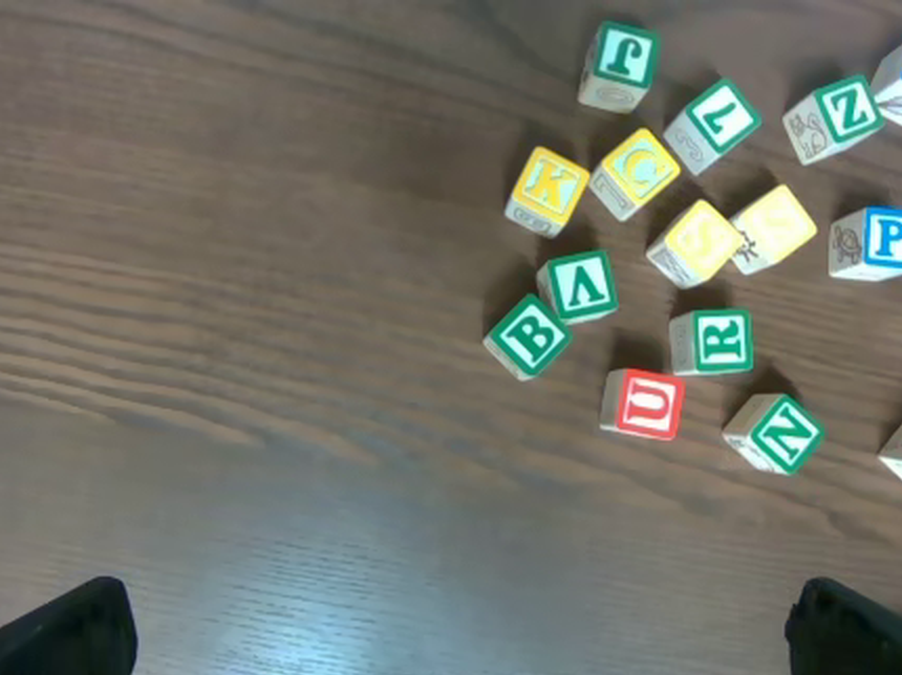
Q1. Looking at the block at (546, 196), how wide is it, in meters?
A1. 0.030 m

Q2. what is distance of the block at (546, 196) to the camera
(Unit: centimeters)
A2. 33.1 cm

